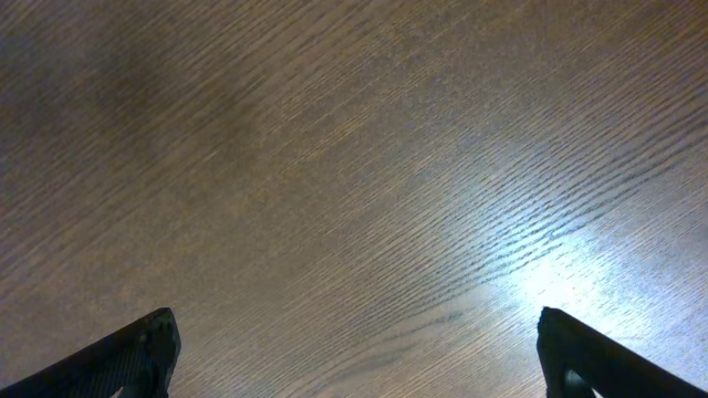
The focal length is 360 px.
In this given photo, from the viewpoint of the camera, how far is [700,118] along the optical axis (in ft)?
0.695

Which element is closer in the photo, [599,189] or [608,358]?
[608,358]

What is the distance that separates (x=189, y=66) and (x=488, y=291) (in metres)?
0.218

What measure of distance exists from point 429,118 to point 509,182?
0.062 m

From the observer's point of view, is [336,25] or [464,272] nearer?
[336,25]

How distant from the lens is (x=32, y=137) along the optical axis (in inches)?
7.51

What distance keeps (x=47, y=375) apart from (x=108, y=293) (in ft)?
0.569

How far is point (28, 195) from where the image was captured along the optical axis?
19.6 cm

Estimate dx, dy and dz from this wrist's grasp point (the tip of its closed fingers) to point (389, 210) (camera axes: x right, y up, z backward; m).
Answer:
(0.023, 0.027, -0.116)

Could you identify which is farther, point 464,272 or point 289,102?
point 464,272

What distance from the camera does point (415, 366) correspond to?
23.2cm

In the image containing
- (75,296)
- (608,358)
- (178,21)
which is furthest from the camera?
(75,296)

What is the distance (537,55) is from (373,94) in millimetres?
94

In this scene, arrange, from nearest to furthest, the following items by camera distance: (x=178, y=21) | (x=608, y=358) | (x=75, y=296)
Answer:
(x=608, y=358) < (x=178, y=21) < (x=75, y=296)

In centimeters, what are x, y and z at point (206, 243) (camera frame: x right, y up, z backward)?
(-8.4, -2.7, -20.8)

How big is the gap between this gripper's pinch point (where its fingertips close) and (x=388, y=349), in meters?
0.150

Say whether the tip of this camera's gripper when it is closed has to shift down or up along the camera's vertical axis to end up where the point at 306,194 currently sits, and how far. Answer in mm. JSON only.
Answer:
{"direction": "up", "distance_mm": 37}

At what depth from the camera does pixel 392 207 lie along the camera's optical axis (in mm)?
211

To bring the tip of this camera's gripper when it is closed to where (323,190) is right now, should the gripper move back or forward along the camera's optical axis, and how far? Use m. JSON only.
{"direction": "forward", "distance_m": 0.112}

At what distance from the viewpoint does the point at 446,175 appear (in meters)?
0.209

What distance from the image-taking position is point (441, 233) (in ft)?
0.708

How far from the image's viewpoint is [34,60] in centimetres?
18.4

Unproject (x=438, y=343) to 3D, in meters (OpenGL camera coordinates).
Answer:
(0.056, -0.094, -0.230)

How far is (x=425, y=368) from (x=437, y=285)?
58mm

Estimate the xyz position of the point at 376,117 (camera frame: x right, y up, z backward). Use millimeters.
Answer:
(14, 45, -200)

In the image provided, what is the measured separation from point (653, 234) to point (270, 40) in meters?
0.260

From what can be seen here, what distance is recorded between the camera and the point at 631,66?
204 millimetres
